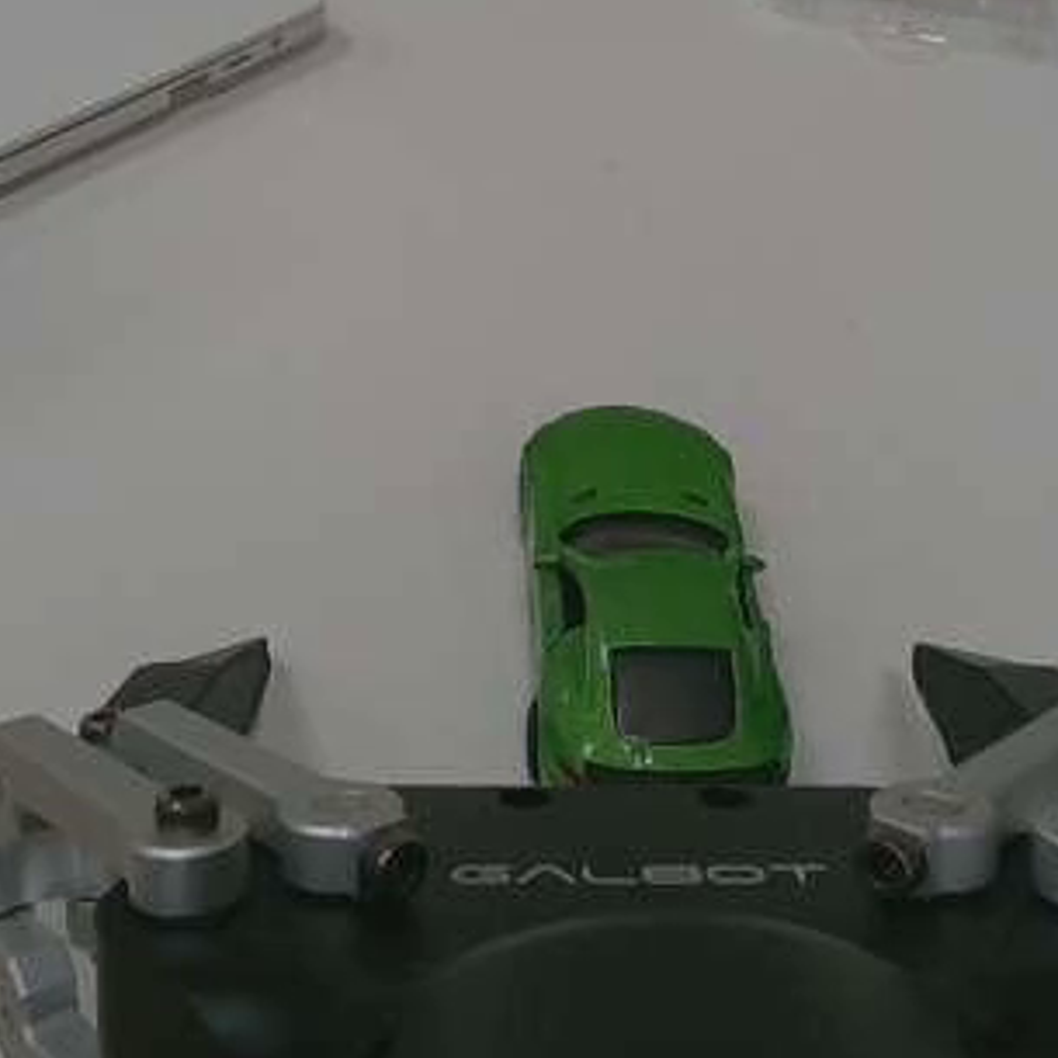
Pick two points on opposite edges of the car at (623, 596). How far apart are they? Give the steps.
Real size ≈ 3.6 cm
Edge pixels: (527, 600), (756, 592)
Apparent size = √((756 - 527)² + (600 - 592)²) = 229 px
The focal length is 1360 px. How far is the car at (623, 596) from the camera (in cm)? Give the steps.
Depth = focal length · real size / apparent size = 1360 · 3.6 / 229 = 21.4 cm
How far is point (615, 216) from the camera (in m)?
0.314
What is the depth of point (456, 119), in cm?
33.5
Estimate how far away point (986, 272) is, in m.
0.311
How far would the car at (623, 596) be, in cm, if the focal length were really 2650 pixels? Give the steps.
Depth = focal length · real size / apparent size = 2650 · 3.6 / 229 = 41.7 cm
